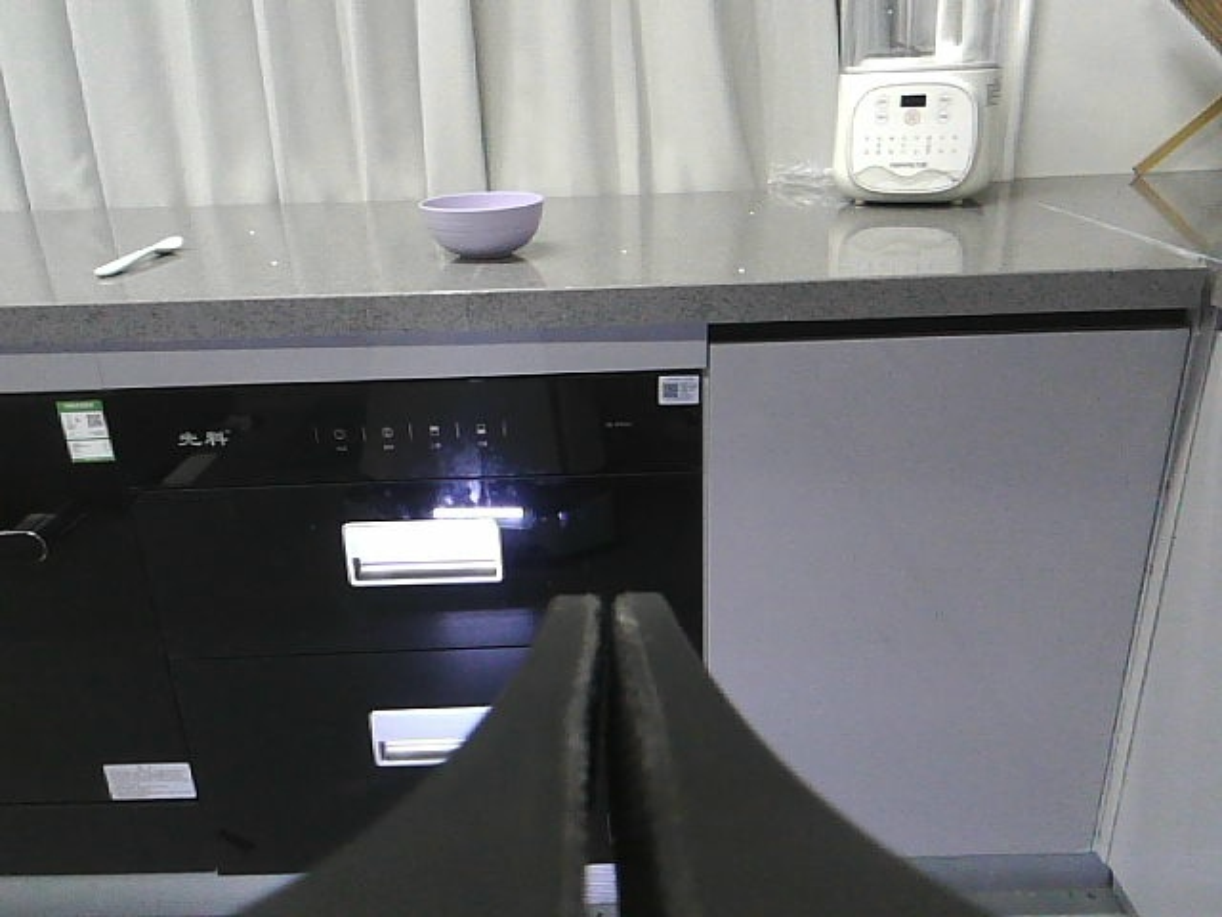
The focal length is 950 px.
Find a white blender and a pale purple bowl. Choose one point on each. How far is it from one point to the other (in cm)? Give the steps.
White blender: at (919, 115), depth ≈ 117.6 cm
Pale purple bowl: at (482, 224), depth ≈ 97.0 cm
Difference across the image ≈ 53.9 cm
Depth difference = 117.6 - 97.0 = 20.6 cm
Total distance = √(difference across the image² + depth difference²) = √(53.9² + 20.6²) = 57.7 cm
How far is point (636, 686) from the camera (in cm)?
9.4
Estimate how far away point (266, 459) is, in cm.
96.5
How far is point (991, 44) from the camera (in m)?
1.18
